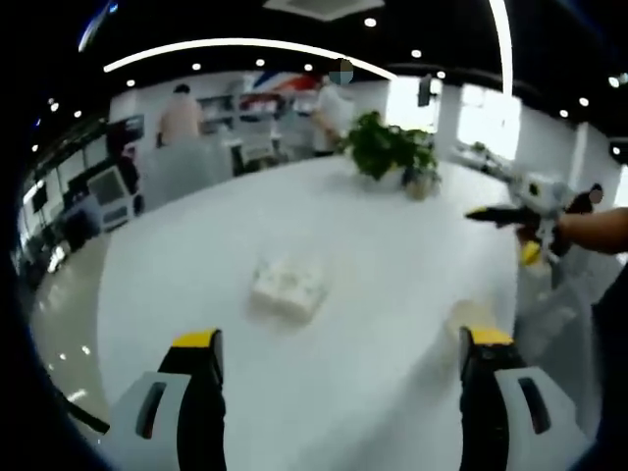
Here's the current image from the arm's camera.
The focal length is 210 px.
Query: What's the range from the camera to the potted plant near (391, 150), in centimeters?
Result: Its depth is about 66.5 cm.
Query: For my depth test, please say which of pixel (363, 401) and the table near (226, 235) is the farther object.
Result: The table near (226, 235) is further away.
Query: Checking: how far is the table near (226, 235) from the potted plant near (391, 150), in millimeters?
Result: approx 595 mm
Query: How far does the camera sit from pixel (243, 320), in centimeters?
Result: 30.5 cm or so.
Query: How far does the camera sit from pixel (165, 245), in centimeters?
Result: The depth is 45.7 cm.
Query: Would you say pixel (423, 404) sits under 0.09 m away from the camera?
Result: Nope
